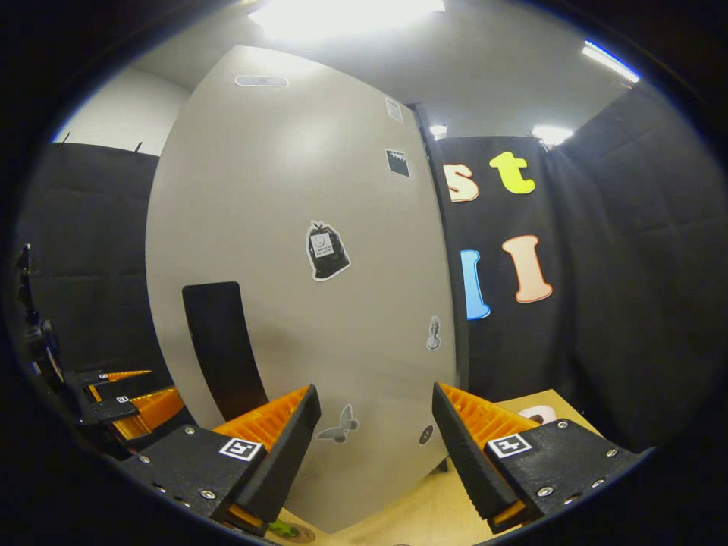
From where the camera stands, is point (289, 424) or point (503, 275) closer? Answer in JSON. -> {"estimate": "point (289, 424)"}
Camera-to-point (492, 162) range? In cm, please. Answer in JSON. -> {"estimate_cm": 94.7}
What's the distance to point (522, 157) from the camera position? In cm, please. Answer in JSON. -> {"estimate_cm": 90.0}
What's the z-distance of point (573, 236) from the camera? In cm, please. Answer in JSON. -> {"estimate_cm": 70.7}
